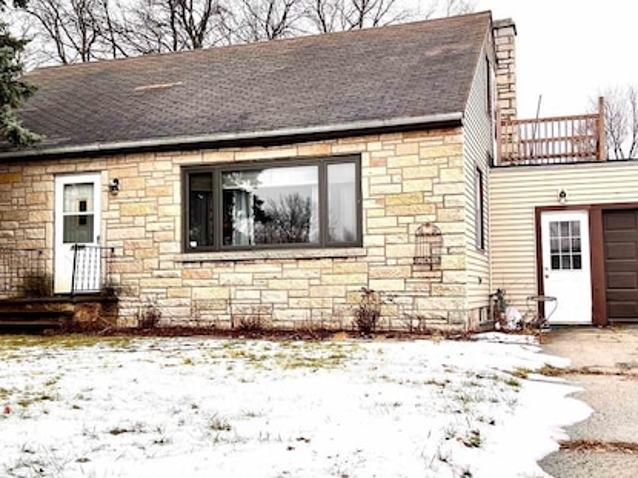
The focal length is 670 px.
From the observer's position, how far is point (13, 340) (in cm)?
858

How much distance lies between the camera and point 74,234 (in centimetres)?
1065

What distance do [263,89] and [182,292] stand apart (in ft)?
12.0

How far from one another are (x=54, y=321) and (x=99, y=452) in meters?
7.43

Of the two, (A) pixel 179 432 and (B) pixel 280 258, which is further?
(B) pixel 280 258

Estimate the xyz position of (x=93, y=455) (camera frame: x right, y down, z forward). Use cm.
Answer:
(-98, 94, 288)

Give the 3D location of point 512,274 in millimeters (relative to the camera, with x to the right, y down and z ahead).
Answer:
(3439, 628, 11806)

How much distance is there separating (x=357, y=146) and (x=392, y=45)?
3.42m

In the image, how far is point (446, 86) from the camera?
9.56 meters

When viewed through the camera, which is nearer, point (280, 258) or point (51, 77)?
point (280, 258)

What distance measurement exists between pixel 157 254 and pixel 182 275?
20.6 inches

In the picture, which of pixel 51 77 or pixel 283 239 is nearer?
pixel 283 239

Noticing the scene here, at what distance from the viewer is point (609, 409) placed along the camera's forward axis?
163 inches

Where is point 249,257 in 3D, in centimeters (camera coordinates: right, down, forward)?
(-101, 27, 968)

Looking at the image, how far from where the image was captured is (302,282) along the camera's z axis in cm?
948

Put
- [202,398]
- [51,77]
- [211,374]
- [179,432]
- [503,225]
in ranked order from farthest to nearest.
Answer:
1. [51,77]
2. [503,225]
3. [211,374]
4. [202,398]
5. [179,432]

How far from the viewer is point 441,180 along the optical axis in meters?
9.02

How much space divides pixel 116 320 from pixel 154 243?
136cm

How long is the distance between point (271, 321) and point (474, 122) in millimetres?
4437

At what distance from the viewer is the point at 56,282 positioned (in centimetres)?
1070

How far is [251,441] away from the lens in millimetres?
3047

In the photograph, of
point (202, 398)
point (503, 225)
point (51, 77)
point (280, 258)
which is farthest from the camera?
point (51, 77)

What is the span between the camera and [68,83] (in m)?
13.7
